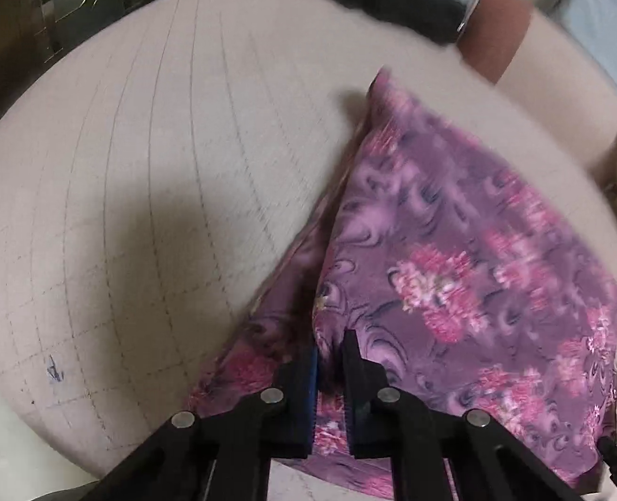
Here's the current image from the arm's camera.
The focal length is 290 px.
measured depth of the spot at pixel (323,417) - 4.6 inches
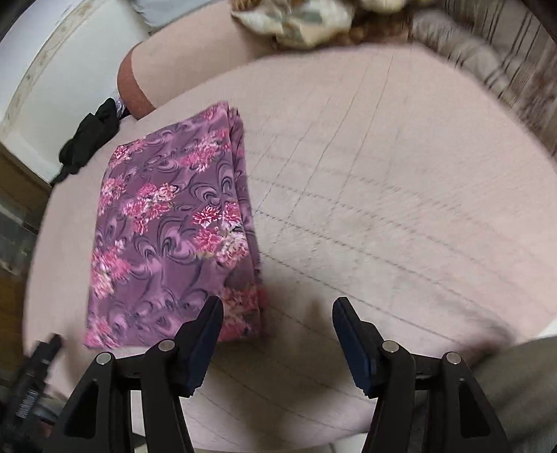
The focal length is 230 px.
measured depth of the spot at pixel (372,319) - 5.5 inches
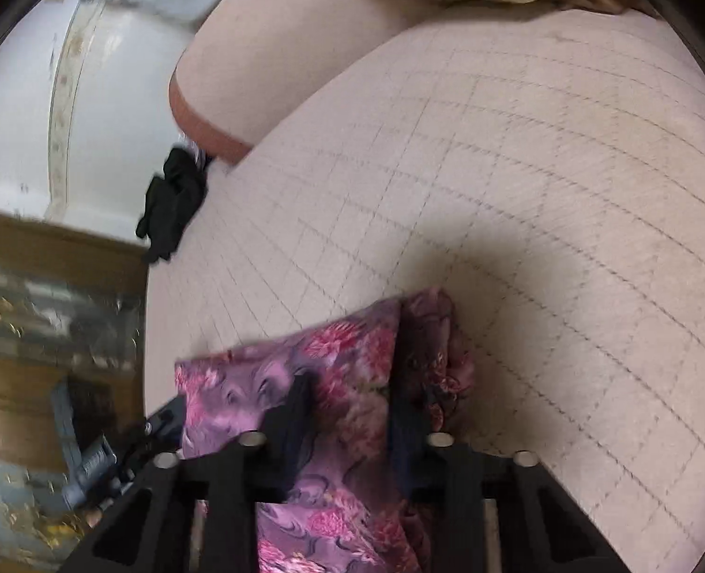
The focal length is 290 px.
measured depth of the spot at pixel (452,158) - 6.7 inches
